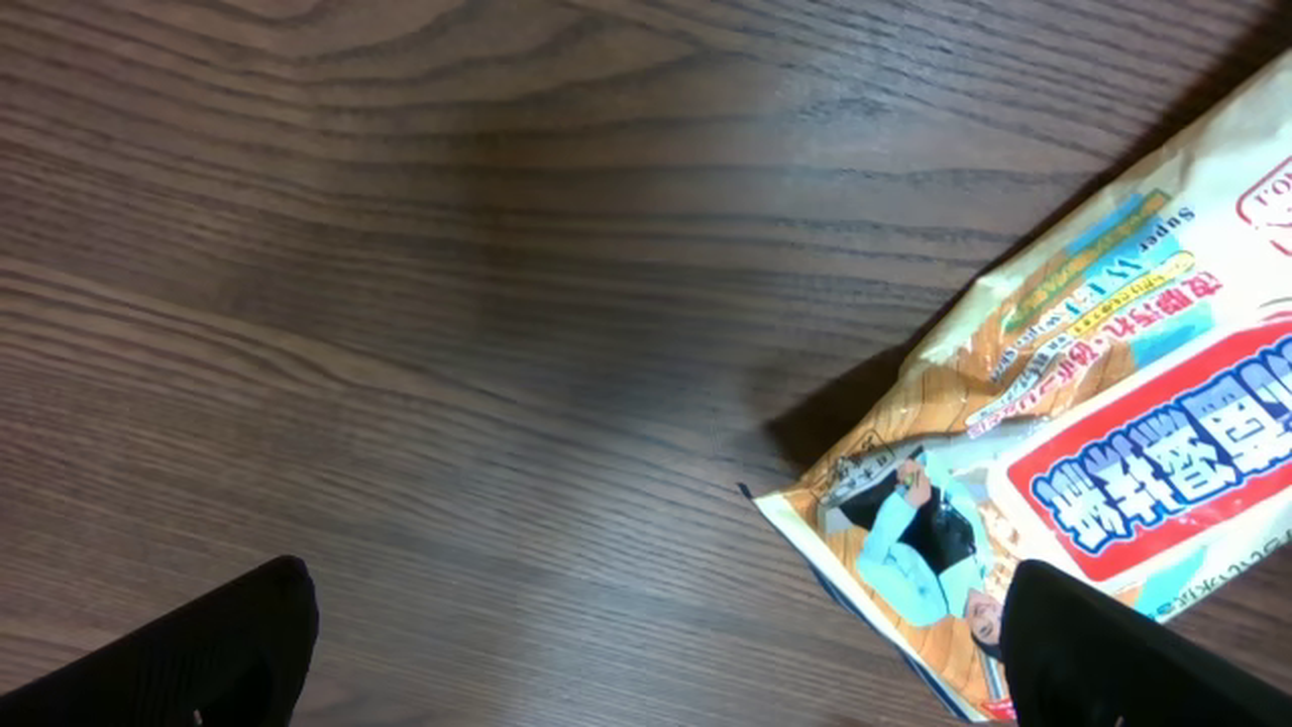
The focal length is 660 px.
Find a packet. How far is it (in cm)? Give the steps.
Location: (1074, 437)
Endpoints: (1010, 261), (1238, 572)
Size in the image = √((1238 - 1010)² + (572 - 261)²) = 386 px
True size ≈ 11.1 cm
Depth = focal length × true size / size in the image = 660 × 11.1 / 386 = 19.0 cm
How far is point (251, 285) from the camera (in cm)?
22.2
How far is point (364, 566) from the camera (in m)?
0.261
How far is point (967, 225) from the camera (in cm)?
20.1
